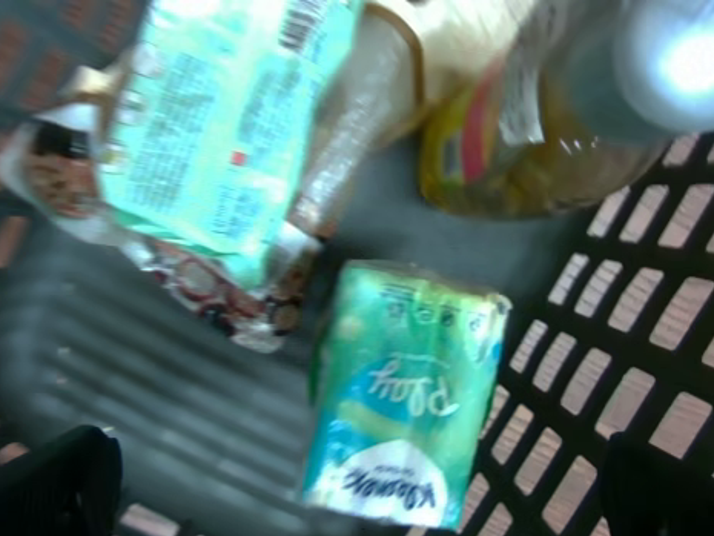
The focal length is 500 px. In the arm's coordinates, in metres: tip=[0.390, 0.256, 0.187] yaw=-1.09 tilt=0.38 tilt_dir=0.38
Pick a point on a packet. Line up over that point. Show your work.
Packet: at (407, 355)
Spot straight below the gripper: (343, 379)
Gap right in the image: about 0.019 m
Gap up in the image: about 0.007 m
Image right, in the arm's axes = (cos(yaw), sin(yaw)) = (cos(-1.09), sin(-1.09)) = (0.462, -0.887)
Image up, in the arm's axes = (-sin(yaw), cos(yaw)) = (0.887, 0.462)
Move = gap right * image right + gap up * image up = 0.019 * (0.462, -0.887) + 0.007 * (0.887, 0.462) = (0.015, -0.014) m
Goal = tip + move = (0.390, 0.256) + (0.015, -0.014) = (0.405, 0.242) m
Length of the move = sqrt(0.015^2 + (-0.014)^2) = 0.021 m
Lined up to begin with (within 0.02 m)? 0.021 >= 0.02, so no
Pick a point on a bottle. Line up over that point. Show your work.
Bottle: at (625, 74)
Spot straight below the gripper: (343, 379)
Gap right in the image: about 0.050 m
Gap up in the image: about 0.071 m
Image right, in the arm's axes = (cos(yaw), sin(yaw)) = (cos(-1.09), sin(-1.09)) = (0.462, -0.887)
Image up, in the arm's axes = (-sin(yaw), cos(yaw)) = (0.887, 0.462)
Move = gap right * image right + gap up * image up = 0.050 * (0.462, -0.887) + 0.071 * (0.887, 0.462) = (0.086, -0.012) m
Goal = tip + move = (0.390, 0.256) + (0.086, -0.012) = (0.476, 0.244) m
Length of the move = sqrt(0.086^2 + (-0.012)^2) = 0.087 m
Lined up to begin with (within 0.02 m)? 0.087 >= 0.02, so no
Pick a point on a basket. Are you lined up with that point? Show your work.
Basket: at (29, 340)
Spot straight below the gripper: (343, 379)
Gap right in the image: about -0.155 m
Gap up in the image: about -0.013 m (measured parallel to the ground, though from here the point appears above the landing spot)
Image right, in the arm's axes = (cos(yaw), sin(yaw)) = (cos(-1.09), sin(-1.09)) = (0.462, -0.887)
Image up, in the arm's axes = (-sin(yaw), cos(yaw)) = (0.887, 0.462)
Move = gap right * image right + gap up * image up = -0.155 * (0.462, -0.887) + (-0.013) * (0.887, 0.462) = (-0.083, 0.131) m
Goal = tip + move = (0.390, 0.256) + (-0.083, 0.131) = (0.307, 0.387) m
Length of the move = sqrt((-0.083)^2 + 0.131^2) = 0.155 m
Lined up (within 0.02 m)? 0.155 >= 0.02, so no
